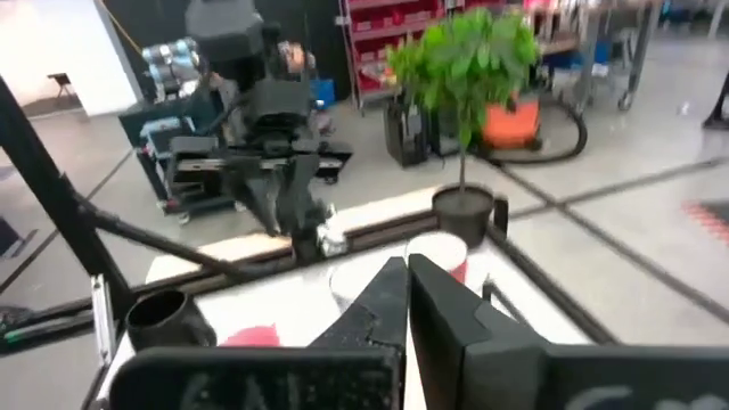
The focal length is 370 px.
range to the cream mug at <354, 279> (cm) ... 54.2
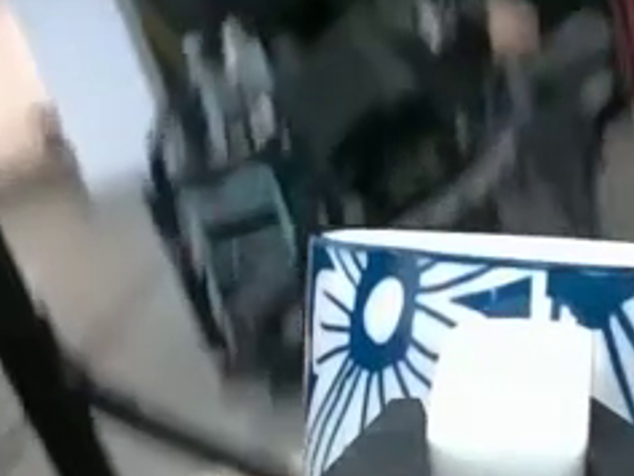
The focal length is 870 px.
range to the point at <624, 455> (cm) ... 8.1
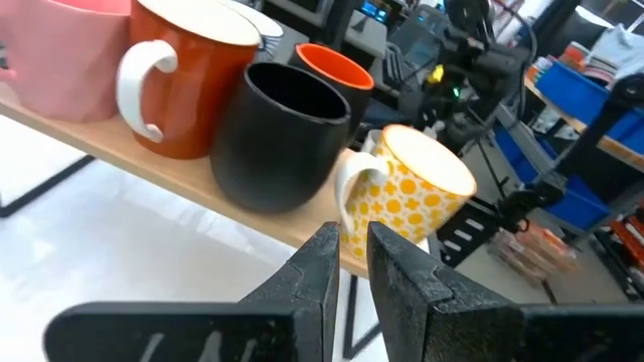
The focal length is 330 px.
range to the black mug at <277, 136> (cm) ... 22.6
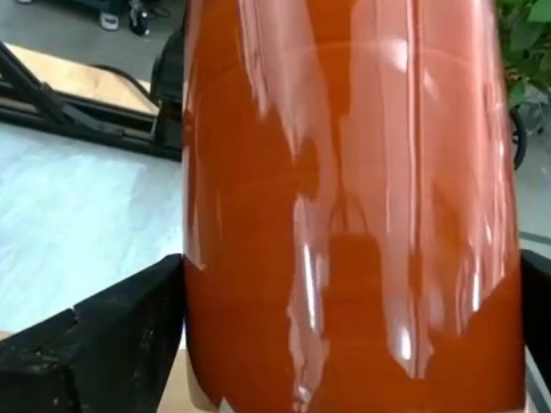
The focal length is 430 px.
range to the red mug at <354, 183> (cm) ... 7.3
